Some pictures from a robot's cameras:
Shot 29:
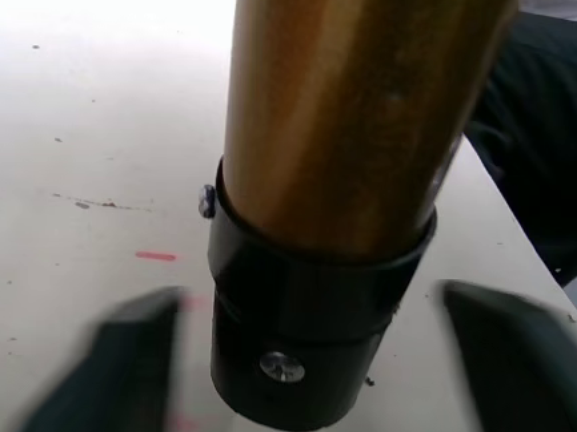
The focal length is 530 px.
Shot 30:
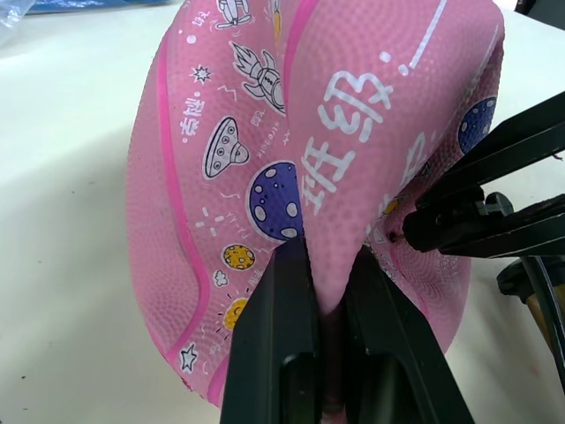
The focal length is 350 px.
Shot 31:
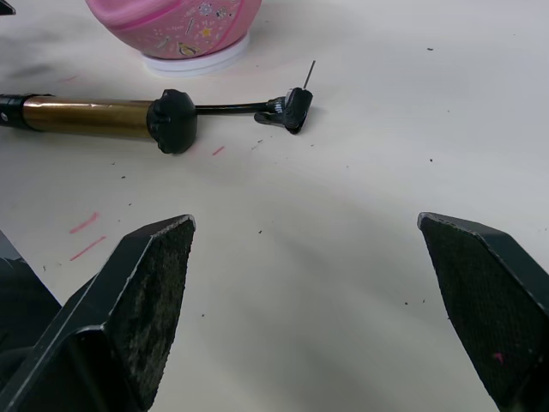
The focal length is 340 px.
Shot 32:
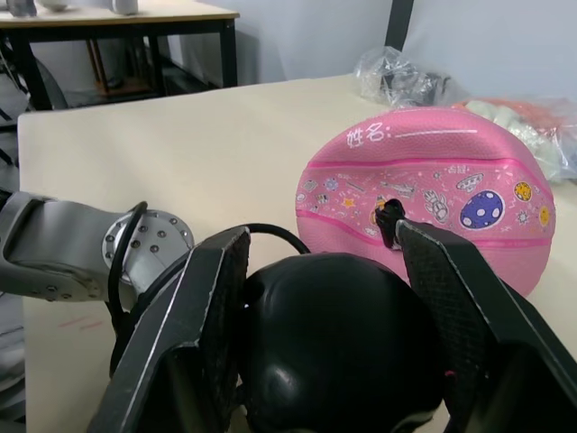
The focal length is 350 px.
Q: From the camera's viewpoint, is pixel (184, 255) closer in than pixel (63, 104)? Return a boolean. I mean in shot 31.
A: True
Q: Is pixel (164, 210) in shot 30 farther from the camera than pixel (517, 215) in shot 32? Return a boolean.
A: False
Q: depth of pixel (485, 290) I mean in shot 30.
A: 22.3 centimeters.
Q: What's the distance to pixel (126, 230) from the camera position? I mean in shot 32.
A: 21.4 centimeters.
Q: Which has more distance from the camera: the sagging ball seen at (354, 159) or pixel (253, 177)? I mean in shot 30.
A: Pixel (253, 177).
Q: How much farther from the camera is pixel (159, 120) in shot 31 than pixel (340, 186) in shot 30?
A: 16.3 centimeters.
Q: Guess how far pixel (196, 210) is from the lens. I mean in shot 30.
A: 10.5 centimeters.
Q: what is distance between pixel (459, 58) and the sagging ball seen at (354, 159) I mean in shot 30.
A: 3.0 centimeters.
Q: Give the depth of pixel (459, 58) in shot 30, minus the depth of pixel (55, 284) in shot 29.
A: -6.9 centimeters.
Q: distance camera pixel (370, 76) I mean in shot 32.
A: 73.2 centimeters.
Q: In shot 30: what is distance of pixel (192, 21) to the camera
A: 11.0 centimeters.
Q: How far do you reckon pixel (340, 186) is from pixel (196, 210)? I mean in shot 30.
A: 5.7 centimeters.
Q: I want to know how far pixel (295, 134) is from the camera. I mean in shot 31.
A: 24.4 centimeters.
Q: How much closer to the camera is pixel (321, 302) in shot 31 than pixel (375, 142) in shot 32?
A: 9.3 centimeters.
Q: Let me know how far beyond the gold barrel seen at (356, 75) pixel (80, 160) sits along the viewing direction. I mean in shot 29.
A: 13.4 centimeters.
